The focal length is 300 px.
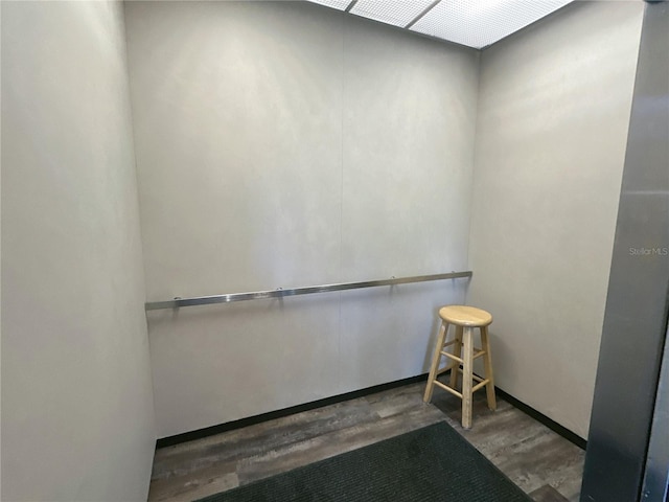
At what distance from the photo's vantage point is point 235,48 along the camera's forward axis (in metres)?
1.62

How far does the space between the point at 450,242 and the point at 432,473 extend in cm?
155

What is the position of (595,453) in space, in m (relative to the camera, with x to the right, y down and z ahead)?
(1.08, 0.83, 1.22)

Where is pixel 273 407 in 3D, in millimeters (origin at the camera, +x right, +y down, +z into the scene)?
(-413, 1055, 2004)

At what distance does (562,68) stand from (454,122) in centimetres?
67

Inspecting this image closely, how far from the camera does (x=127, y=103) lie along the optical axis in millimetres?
1385

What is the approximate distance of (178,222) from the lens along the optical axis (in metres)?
1.62

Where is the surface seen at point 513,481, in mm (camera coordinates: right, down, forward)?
(948, 1219, 1569)

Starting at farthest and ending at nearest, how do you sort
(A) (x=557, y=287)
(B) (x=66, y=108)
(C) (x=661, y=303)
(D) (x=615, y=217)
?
(A) (x=557, y=287), (D) (x=615, y=217), (C) (x=661, y=303), (B) (x=66, y=108)

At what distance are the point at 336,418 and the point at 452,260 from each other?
1484 millimetres

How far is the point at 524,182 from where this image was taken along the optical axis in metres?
2.03

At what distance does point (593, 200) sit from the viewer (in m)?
1.68

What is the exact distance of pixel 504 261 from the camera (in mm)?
2205

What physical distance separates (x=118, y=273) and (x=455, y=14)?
7.34 feet

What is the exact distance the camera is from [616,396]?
3.71 feet

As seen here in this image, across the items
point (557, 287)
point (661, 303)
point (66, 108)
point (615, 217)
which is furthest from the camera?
point (557, 287)

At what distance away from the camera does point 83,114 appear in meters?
0.88

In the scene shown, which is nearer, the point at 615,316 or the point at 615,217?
the point at 615,316

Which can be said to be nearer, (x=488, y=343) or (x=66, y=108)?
(x=66, y=108)

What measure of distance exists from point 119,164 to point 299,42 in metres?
1.22

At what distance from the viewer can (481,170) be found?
7.64ft

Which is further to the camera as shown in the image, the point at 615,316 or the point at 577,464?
the point at 577,464

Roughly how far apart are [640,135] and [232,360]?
2173mm
